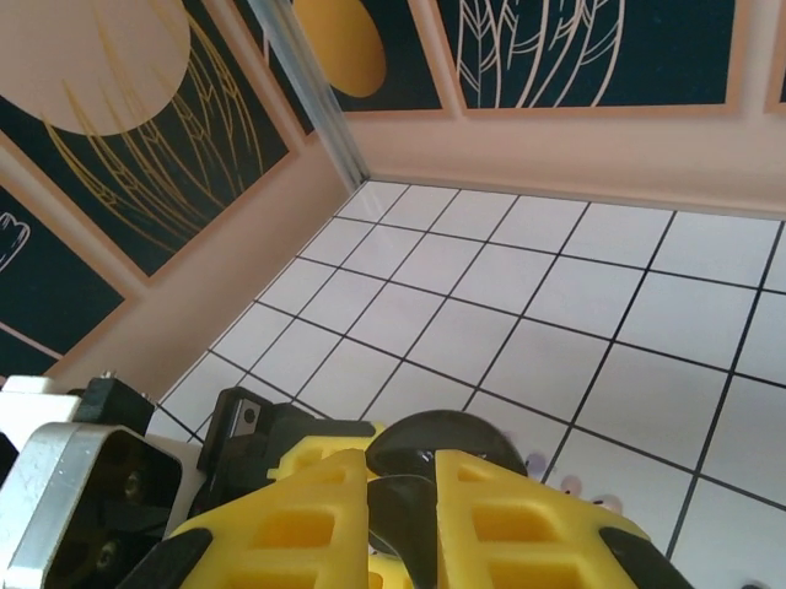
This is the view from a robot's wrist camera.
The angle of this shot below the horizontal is 41 degrees.
